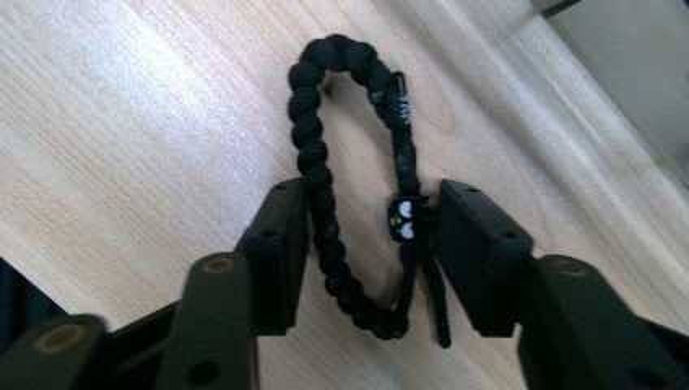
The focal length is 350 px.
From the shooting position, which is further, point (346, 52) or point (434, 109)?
point (434, 109)

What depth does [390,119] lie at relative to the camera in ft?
0.286

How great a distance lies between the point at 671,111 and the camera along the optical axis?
0.097m

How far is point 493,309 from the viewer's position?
0.073m

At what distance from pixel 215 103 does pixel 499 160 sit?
0.276 feet

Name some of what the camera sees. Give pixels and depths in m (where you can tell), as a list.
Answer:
- small black skull bead [410,220]: 0.085 m
- black braided bracelet [325,163]

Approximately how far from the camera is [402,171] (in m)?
0.097

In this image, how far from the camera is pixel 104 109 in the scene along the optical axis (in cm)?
10.4

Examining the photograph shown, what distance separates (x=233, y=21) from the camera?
0.097 m

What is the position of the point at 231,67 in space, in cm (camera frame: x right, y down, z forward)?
(-3.2, -3.6, 10.0)

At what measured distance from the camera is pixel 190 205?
109 millimetres

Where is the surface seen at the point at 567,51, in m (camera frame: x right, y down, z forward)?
(0.061, -0.039, 0.095)

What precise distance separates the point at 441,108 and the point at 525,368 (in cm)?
6.7

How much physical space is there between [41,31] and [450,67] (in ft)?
0.380

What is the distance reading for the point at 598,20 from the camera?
0.305 feet

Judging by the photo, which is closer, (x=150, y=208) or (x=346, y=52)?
(x=346, y=52)
